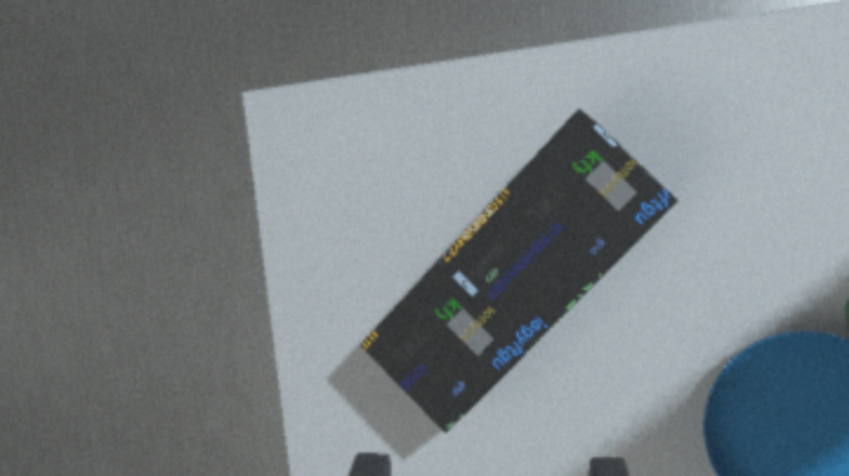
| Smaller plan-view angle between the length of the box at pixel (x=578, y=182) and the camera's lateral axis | 47 deg |
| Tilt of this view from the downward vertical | 18 deg |
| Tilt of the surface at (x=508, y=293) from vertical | 90 deg |
